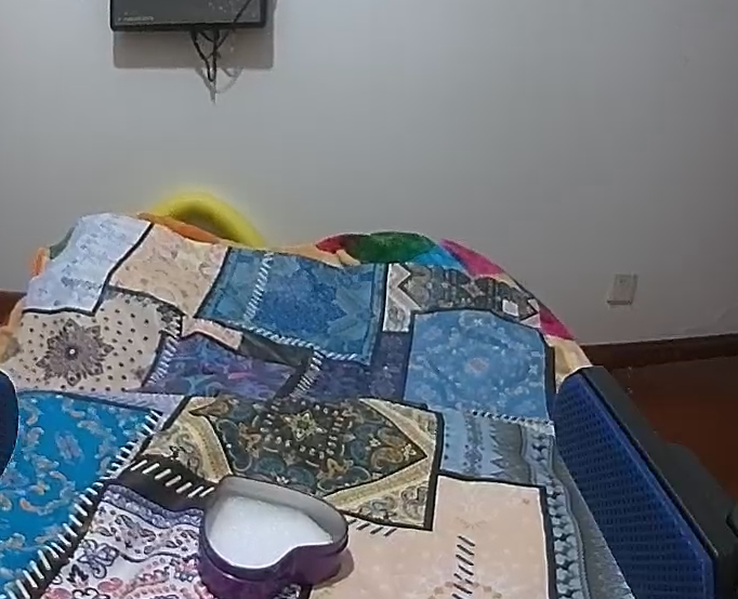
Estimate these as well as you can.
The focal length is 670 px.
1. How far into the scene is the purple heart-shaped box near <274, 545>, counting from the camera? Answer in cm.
42.4cm
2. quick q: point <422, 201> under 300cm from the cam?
yes
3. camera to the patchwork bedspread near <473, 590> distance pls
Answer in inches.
17.1in
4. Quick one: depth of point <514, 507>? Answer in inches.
20.7in
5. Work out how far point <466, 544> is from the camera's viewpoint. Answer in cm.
47.6cm
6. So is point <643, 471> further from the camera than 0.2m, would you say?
no
